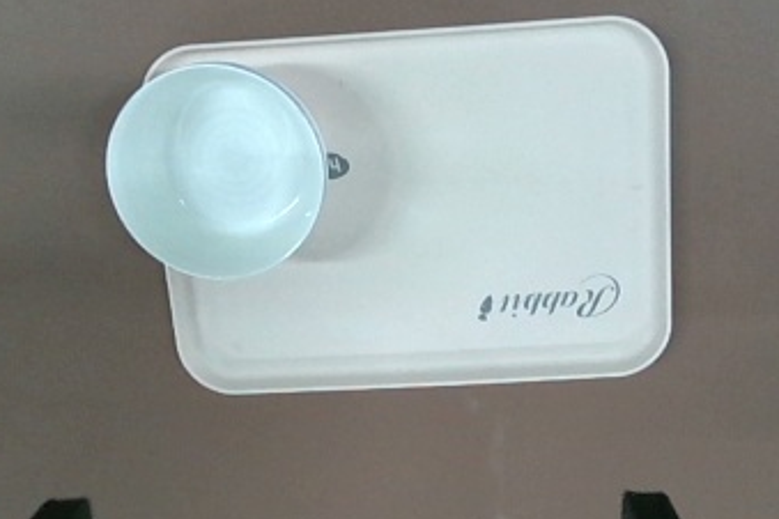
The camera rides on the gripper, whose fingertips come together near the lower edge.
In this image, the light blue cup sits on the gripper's left.
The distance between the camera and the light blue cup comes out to five hundred twenty millimetres.
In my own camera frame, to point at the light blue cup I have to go up.
